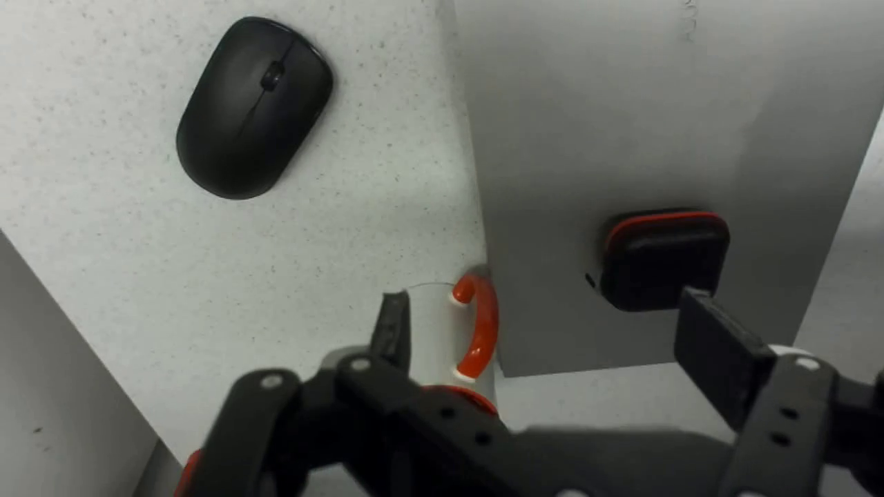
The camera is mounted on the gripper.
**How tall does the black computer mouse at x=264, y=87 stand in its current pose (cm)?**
2.4

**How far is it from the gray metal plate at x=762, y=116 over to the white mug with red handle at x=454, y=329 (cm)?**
22.7

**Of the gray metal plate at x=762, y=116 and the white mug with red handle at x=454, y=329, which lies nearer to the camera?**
gray metal plate

